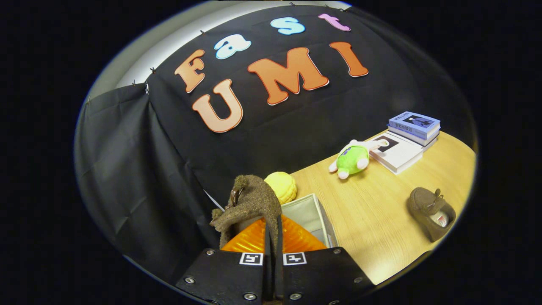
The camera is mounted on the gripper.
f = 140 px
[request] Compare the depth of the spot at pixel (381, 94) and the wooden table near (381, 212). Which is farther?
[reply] the spot at pixel (381, 94)
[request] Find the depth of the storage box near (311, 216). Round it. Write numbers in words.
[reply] thirty centimetres
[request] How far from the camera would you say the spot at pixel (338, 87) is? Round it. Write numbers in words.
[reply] fifty-nine centimetres
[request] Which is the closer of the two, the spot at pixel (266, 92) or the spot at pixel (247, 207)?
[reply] the spot at pixel (247, 207)
